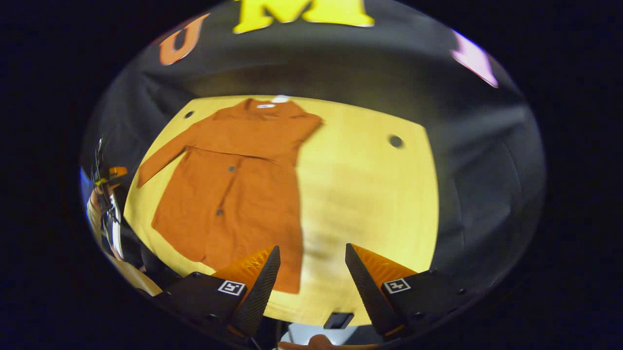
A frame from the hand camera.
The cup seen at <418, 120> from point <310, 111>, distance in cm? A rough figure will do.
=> Cup not found
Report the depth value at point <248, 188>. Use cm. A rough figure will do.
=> 35 centimetres
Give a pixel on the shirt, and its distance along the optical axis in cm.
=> <233, 189>, 34 centimetres
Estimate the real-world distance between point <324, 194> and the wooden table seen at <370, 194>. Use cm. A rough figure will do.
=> 11 centimetres
